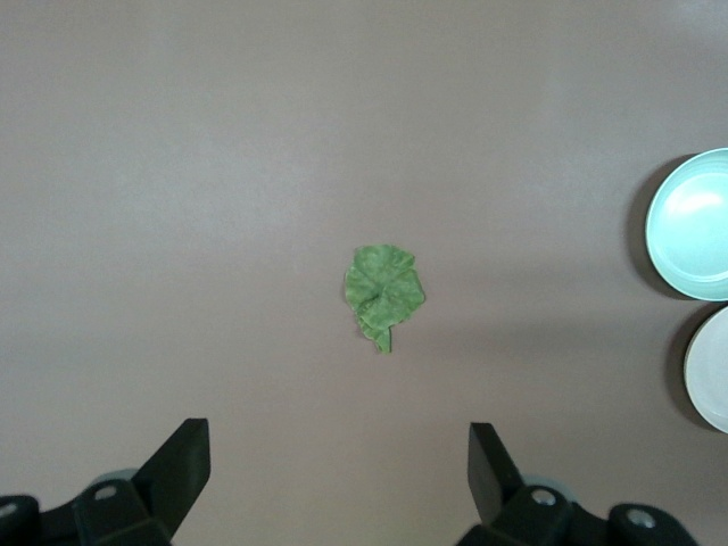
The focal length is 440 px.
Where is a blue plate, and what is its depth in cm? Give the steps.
Position in the image: (688, 209)
Endpoints: (687, 160), (687, 295)
Apparent span = 295 - 160 = 135 px
True span: about 17.6 cm
Distance from the camera = focal length * true span / apparent span = 440 * 17.6 / 135 = 57.4 cm
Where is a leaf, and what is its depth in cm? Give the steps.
Position in the image: (382, 284)
Endpoints: (358, 324), (405, 251)
Apparent span = sqrt((405 - 358)^2 + (324 - 251)^2) = 87 px
True span: about 11.8 cm
Distance from the camera = focal length * true span / apparent span = 440 * 11.8 / 87 = 59.7 cm
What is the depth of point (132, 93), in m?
0.578
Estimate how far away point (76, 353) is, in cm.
61.9
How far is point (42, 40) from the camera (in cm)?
57.1
